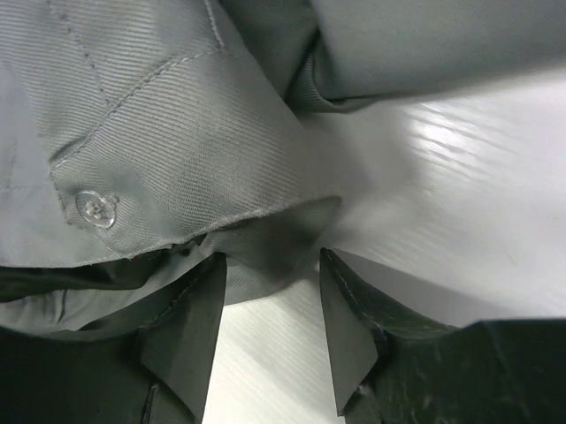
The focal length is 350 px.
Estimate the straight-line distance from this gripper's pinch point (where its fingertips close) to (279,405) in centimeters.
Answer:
7.7

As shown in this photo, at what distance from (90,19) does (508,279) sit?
15.0cm

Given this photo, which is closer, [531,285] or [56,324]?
[531,285]

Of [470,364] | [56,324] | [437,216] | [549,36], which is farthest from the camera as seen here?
[56,324]

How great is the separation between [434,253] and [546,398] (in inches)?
3.86

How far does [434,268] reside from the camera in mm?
123

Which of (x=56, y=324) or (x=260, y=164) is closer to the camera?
(x=260, y=164)

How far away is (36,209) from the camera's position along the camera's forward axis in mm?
131

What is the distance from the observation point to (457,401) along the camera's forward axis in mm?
39

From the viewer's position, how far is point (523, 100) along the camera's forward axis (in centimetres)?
10.5

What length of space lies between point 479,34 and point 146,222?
4.64 inches

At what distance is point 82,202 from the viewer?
0.120m

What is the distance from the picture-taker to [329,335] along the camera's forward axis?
0.401 ft

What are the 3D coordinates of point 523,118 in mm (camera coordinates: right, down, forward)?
(72, -29, 105)

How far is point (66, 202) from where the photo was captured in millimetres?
123

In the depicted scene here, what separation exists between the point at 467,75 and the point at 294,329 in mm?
122

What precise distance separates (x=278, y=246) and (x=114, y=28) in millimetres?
91

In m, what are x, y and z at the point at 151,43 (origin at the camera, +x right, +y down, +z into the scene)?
(-0.038, -0.049, 0.098)

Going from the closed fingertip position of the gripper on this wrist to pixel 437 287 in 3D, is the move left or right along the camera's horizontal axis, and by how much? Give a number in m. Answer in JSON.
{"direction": "right", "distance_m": 0.059}

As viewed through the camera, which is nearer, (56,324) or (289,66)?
(289,66)

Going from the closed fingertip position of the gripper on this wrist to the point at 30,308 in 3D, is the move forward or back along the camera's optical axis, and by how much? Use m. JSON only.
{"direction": "forward", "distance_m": 0.059}

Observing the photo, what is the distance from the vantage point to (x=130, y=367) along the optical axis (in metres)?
0.059

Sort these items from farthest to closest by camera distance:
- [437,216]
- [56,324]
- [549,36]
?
[56,324]
[437,216]
[549,36]

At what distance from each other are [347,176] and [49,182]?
11.0 centimetres

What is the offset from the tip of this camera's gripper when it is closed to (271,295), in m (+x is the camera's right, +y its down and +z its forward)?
(-0.001, 0.020, 0.018)

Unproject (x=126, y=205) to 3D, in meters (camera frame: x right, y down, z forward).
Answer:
(-0.052, -0.003, 0.116)

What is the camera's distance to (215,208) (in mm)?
105
